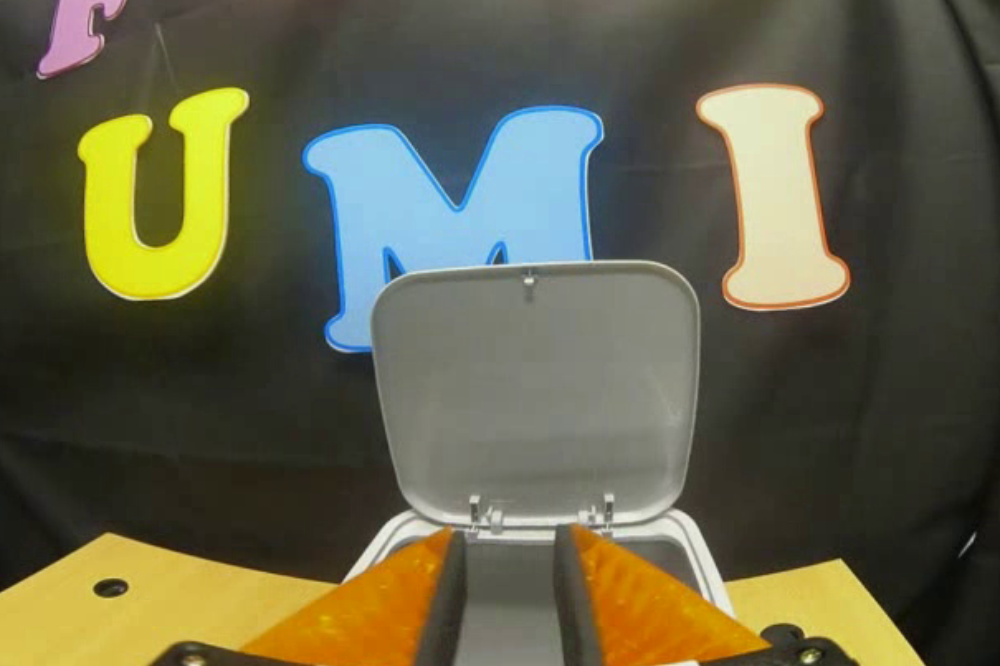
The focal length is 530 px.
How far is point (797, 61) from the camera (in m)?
0.533
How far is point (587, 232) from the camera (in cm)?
56.4
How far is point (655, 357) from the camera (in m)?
0.296
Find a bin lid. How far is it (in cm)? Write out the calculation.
Location: (533, 351)
Edge pixels: (380, 398), (696, 390)
Span in the image = sqrt((696 - 380)^2 + (398 - 390)^2) = 316 px
Real span ≈ 18.8 cm
Depth = focal length * real span / span in the image = 530 * 18.8 / 316 = 31.5 cm
